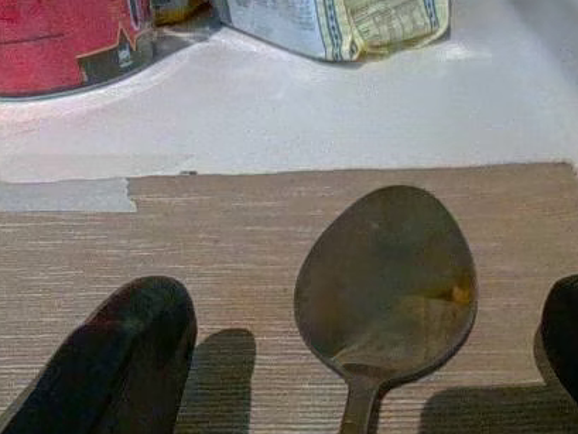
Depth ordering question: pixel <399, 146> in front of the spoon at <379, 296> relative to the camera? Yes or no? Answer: no
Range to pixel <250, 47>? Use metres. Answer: about 0.324 metres
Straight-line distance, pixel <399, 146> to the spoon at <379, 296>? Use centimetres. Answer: about 8.9 centimetres
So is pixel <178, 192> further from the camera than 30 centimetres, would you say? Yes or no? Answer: no
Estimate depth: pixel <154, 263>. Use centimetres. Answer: about 16.1 centimetres
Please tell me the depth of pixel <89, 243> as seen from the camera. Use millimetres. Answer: about 173 millimetres
